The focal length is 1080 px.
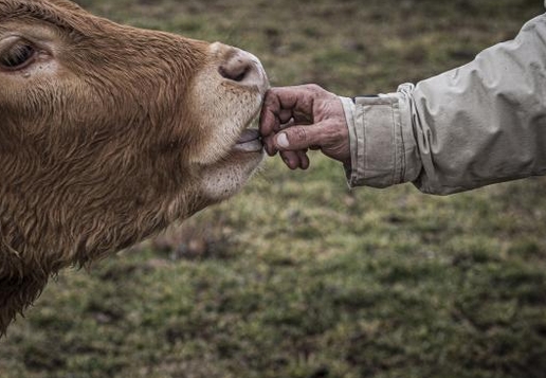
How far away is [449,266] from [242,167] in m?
2.96

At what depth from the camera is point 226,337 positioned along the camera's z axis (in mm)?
4517

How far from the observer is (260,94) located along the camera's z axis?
2.30m

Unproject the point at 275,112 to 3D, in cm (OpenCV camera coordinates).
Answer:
(1, -18, 248)

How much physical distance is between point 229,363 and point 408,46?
14.3 ft

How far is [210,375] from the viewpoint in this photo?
13.9 ft

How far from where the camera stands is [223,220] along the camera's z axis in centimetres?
564

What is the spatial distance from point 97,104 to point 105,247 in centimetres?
31

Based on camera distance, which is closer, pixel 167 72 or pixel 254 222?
pixel 167 72

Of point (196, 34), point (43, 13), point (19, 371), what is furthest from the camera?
point (196, 34)

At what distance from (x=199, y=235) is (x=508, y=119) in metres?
3.18

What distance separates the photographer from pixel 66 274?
5.08 meters

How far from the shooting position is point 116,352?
14.4 feet

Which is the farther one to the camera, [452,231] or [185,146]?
[452,231]

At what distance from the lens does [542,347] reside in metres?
4.47

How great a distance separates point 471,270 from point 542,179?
1313 millimetres

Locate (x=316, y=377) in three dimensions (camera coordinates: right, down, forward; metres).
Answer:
(0.17, 0.74, 4.26)

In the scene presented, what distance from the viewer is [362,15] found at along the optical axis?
9042mm

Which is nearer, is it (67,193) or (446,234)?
(67,193)

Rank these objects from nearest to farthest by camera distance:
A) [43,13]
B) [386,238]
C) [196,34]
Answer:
1. [43,13]
2. [386,238]
3. [196,34]

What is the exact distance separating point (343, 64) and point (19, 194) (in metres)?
5.62

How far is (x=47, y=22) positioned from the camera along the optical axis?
7.43 feet

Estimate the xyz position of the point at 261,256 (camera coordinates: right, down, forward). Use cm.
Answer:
(-6, 33, 525)
